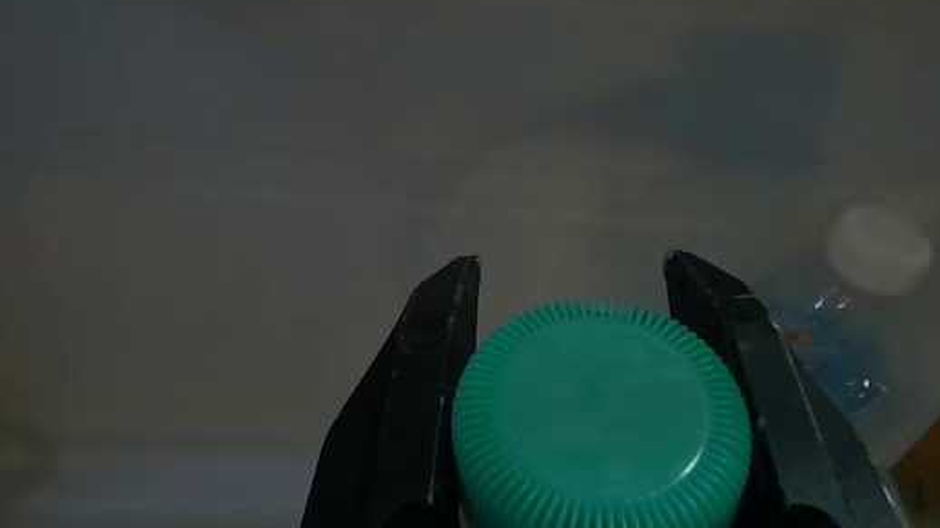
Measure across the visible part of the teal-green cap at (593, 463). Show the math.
Physical size ≈ 2.7 cm
Endpoints: (454, 447), (744, 482)
Apparent size = √((744 − 454)² + (482 − 447)²) = 292 px
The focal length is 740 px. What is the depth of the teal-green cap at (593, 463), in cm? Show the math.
Distance = focal length × physical size / apparent size = 740 × 2.7 / 292 = 6.8 cm
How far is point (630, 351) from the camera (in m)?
0.07
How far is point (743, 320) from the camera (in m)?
0.09
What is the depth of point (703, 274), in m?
0.10
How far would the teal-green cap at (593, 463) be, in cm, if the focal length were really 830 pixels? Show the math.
Distance = focal length × physical size / apparent size = 830 × 2.7 / 292 = 7.7 cm
